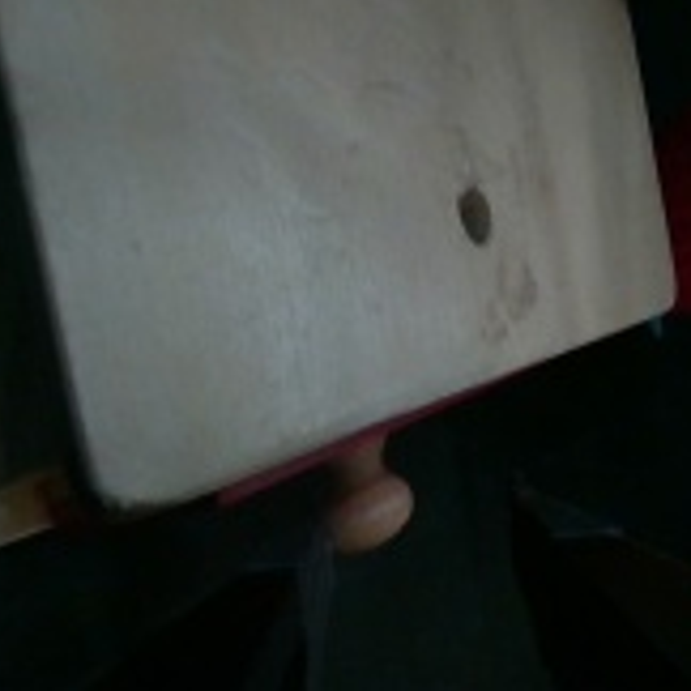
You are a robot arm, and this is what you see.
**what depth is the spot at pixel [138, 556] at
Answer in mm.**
173 millimetres.

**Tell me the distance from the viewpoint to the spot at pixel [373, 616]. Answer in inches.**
8.2 inches.

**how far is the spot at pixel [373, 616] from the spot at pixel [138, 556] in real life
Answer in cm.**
7.5 centimetres.

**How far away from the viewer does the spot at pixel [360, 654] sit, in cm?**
20.4 centimetres.

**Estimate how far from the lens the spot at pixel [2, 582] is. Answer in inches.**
6.1 inches.

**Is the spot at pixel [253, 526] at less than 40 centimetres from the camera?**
Yes.

